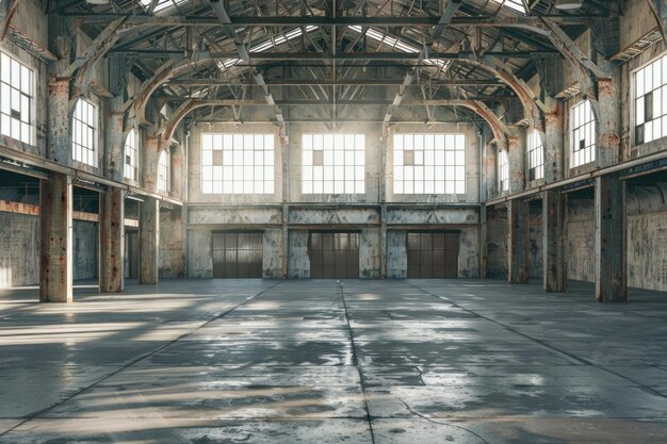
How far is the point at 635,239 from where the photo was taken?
2589 cm

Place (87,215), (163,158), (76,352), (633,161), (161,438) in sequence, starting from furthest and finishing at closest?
(163,158), (87,215), (633,161), (76,352), (161,438)

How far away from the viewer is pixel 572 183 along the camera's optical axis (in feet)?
75.5

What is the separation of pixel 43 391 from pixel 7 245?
2284 cm

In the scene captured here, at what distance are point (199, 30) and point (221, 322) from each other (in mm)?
16287

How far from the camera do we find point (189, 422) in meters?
5.90

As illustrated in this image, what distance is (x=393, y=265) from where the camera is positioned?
122 ft

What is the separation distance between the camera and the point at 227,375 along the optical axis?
8.05 m

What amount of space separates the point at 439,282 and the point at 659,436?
1062 inches

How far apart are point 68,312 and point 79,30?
36.0ft

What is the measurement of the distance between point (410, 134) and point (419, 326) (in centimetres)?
2496

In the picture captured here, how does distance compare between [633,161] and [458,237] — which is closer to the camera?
[633,161]

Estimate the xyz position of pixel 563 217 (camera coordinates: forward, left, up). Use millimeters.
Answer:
(24938, -8402, 156)

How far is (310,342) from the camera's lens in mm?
10953

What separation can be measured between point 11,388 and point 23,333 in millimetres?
5265

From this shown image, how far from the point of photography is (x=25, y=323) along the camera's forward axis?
13961 mm

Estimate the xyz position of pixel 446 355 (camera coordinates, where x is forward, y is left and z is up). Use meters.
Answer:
(9.63, -1.60, -1.88)

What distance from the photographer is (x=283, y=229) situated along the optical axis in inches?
1433

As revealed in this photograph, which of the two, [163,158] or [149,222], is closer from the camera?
[149,222]

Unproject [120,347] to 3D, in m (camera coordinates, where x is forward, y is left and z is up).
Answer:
(10.35, 3.23, -1.91)

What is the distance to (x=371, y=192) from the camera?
37125 mm

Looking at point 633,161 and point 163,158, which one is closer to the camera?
point 633,161

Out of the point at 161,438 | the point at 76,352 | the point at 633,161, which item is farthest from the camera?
the point at 633,161
